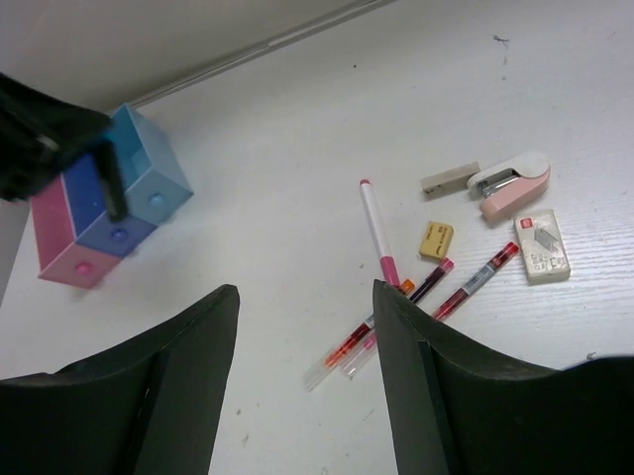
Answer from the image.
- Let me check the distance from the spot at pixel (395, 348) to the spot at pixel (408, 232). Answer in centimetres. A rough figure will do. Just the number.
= 29
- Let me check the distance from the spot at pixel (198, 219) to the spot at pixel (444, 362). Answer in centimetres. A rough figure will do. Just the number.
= 49
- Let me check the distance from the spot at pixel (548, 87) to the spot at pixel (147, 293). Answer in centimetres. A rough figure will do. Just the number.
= 52
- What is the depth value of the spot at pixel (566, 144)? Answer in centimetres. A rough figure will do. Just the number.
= 35
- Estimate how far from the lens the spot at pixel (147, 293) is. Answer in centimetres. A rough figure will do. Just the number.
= 52
